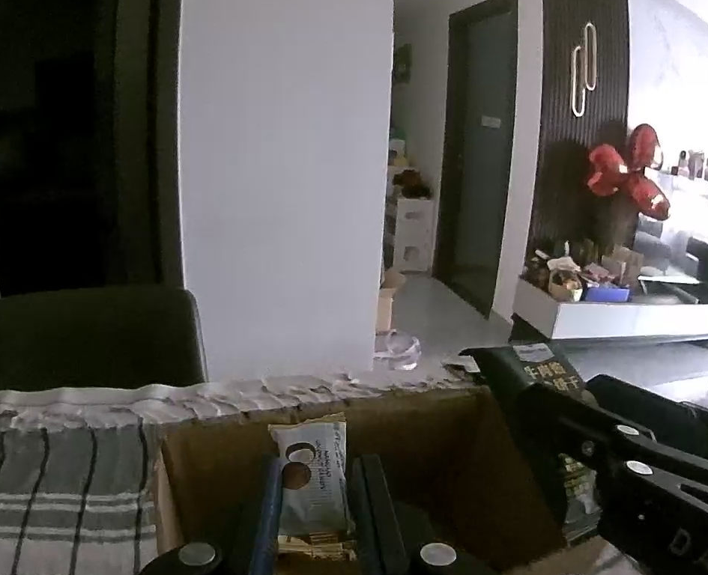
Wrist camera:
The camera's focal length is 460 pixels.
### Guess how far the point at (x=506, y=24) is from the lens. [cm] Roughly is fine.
About 247 centimeters.

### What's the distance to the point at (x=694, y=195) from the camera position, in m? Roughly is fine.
The camera is 2.54 meters from the point at (x=694, y=195).

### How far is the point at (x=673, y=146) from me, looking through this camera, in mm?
About 2414 millimeters from the camera.

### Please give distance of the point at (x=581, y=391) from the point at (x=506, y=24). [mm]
It's about 3003 millimeters.

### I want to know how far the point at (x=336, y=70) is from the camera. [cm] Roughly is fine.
About 120 centimeters from the camera.

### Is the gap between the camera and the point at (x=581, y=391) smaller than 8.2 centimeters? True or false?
False.

